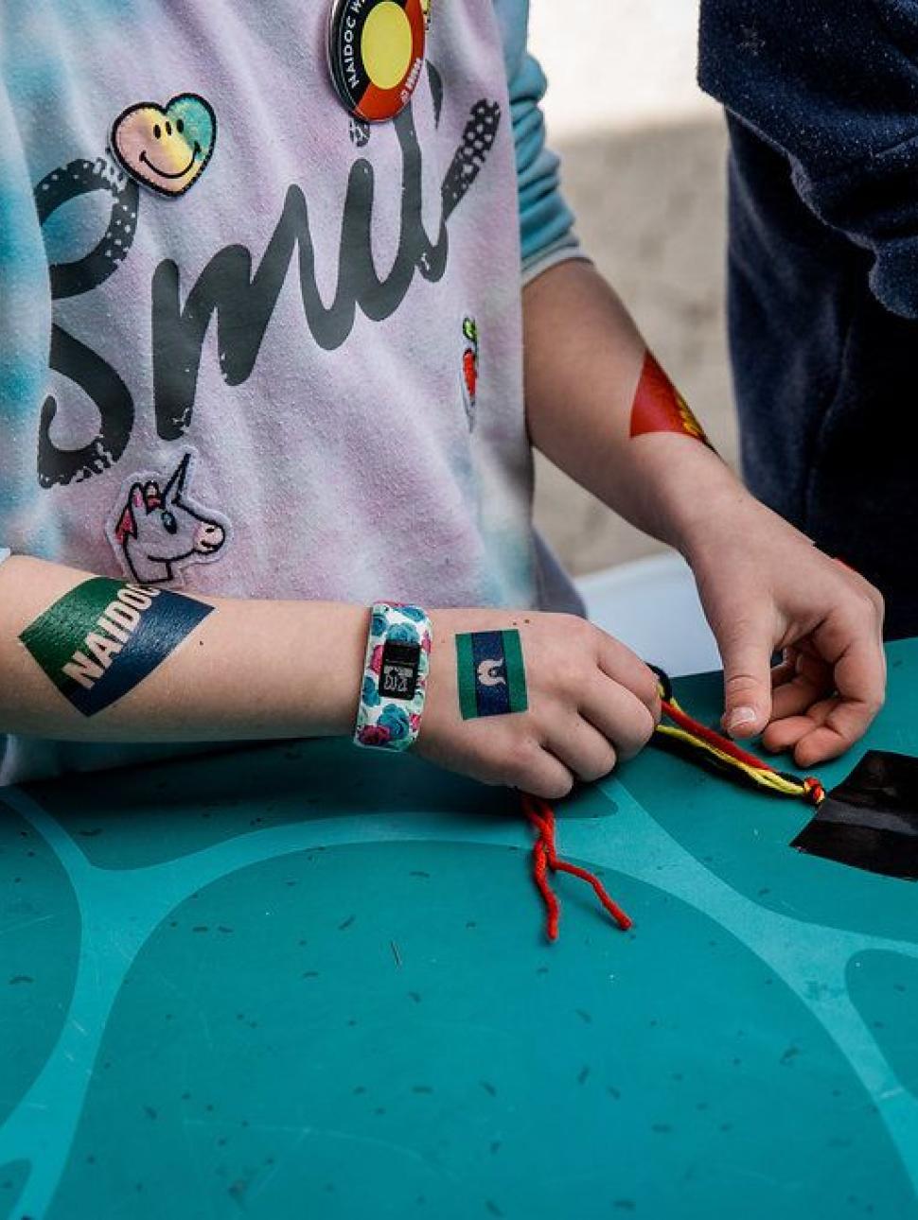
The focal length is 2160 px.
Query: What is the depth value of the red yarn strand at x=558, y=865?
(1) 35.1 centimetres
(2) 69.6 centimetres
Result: (2) 69.6 centimetres
